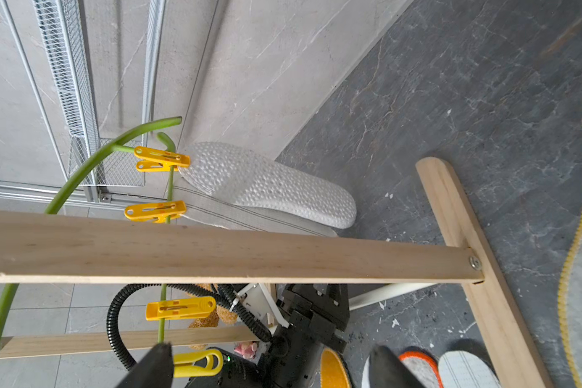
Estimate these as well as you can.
> Quick one: is the dotted grey insole under 13 centimeters wide?
Yep.
> Distance of the dotted grey insole from the lens?
30.7 centimeters.
